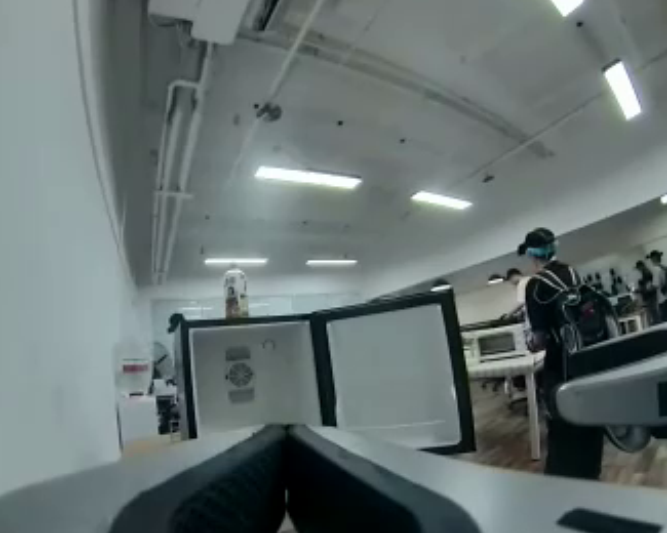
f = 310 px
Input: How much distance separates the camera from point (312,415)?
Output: 0.9 m.
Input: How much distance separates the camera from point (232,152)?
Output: 3.8 m.
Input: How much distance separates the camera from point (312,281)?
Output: 6.5 m.
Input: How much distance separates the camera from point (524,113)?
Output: 3.6 m.
